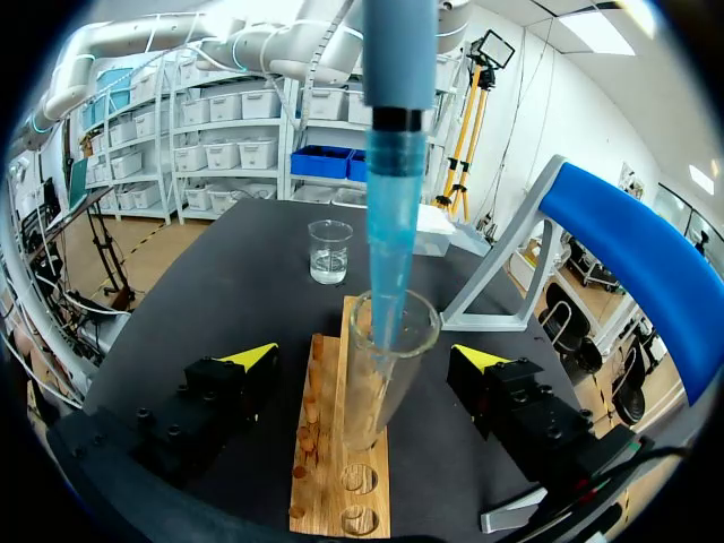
Can you tell if the surface at (319, 244) is closer to the camera than the surface at (405, 432)?
No.

If I'm looking through this camera, how far away is the surface at (246, 329), in m?
0.27 meters.

Of the surface at (174, 233) and the surface at (463, 117), is the latter farther from the camera?
No.

How far off is the surface at (329, 148) from whoever took this picture, in m?
1.97 meters.

